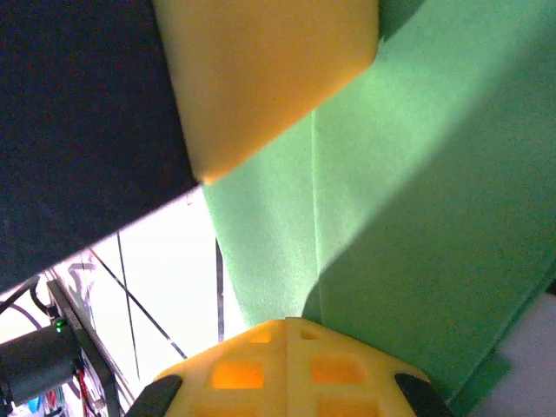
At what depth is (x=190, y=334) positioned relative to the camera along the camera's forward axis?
150 millimetres

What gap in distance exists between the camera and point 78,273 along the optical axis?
30.6 centimetres

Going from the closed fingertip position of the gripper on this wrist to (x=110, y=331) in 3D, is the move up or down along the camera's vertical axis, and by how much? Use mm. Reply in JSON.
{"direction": "down", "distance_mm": 58}

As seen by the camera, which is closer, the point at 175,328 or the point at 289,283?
the point at 289,283

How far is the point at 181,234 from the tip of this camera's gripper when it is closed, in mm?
62

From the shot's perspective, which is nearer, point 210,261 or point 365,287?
point 365,287

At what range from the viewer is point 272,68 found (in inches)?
1.50

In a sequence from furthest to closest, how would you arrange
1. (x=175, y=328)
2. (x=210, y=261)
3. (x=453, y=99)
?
1. (x=175, y=328)
2. (x=210, y=261)
3. (x=453, y=99)

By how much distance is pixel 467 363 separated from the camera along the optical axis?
6.0 cm

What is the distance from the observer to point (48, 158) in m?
0.032

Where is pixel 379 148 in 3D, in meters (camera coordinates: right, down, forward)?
(0.019, -0.012, 0.063)

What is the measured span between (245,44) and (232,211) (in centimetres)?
7.2

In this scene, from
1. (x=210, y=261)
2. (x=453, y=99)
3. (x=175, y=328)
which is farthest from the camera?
(x=175, y=328)

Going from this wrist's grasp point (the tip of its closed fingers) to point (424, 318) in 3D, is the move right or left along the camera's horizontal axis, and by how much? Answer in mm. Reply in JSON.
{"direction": "right", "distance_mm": 25}

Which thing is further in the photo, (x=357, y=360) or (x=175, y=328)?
(x=175, y=328)

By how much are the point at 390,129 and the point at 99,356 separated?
1.151 feet

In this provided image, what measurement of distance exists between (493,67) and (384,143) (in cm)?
2.0

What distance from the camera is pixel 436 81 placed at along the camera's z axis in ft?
0.173

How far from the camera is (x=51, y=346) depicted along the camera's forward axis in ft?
1.093

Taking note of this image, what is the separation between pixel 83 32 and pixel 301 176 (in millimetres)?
55

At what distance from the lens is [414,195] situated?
0.197ft

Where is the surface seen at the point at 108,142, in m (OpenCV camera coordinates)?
(-0.017, -0.007, 0.034)

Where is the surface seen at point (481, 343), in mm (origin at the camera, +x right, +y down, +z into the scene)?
(35, 22, 58)

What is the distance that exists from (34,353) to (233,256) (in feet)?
1.075

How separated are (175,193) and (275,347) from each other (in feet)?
0.159

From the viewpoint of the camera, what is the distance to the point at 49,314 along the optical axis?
413 mm

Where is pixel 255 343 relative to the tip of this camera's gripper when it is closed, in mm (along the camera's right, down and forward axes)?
(-7, -5, -16)
